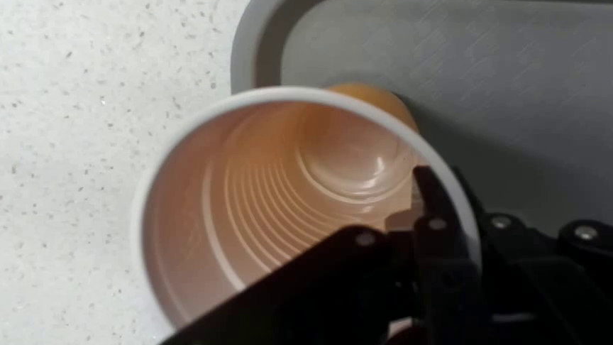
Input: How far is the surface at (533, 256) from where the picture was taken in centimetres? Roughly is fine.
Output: Approx. 11 centimeters
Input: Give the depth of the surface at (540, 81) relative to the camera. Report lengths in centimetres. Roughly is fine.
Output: Approx. 23 centimeters
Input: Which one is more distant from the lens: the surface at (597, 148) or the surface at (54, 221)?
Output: The surface at (54, 221)
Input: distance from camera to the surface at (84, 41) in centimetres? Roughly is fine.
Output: Approx. 26 centimeters
